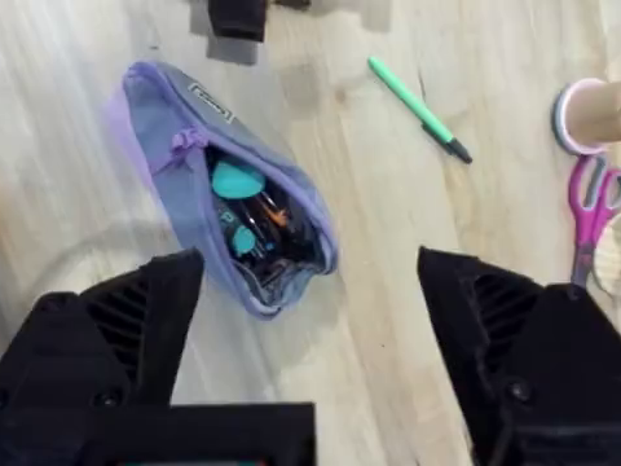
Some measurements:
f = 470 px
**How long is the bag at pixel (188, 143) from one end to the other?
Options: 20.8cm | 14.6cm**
20.8cm

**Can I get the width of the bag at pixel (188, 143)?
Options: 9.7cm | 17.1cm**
9.7cm

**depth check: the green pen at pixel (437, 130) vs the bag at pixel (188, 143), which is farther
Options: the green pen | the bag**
the green pen

